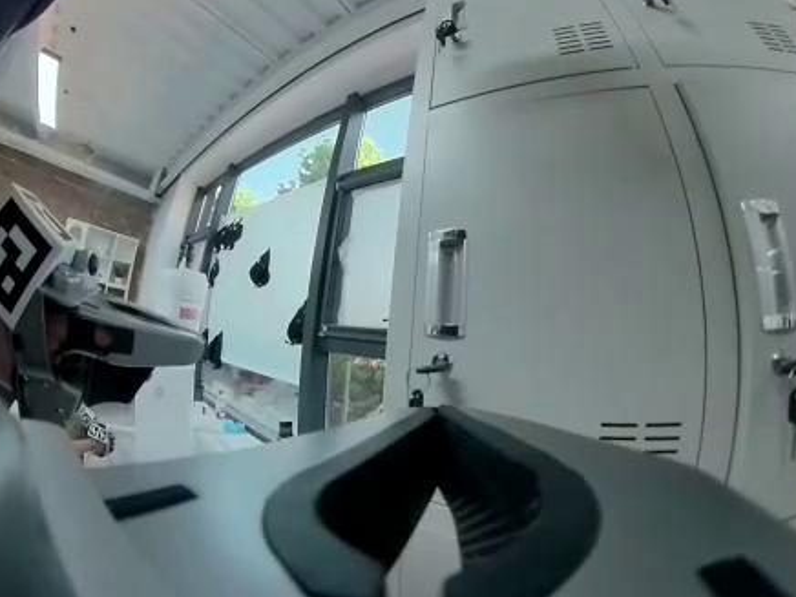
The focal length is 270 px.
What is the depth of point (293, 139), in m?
1.92
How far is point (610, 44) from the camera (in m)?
0.24
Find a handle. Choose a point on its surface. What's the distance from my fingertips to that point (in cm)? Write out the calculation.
Where the fingertips would meet: at (419, 400), depth ≈ 10.7 cm
Handle: at (448, 245), depth ≈ 27.3 cm
Ahead = object depth − fingertip depth = 27.3 − 10.7 = 16.6 cm
Right of the fingertips ≈ 1.8 cm
Down from the fingertips ≈ -7.8 cm
Total distance = √(ahead² + right² + down²) = √(16.6² + 1.8² + (-7.8)²) = 18.4 cm
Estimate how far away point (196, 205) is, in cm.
265.3
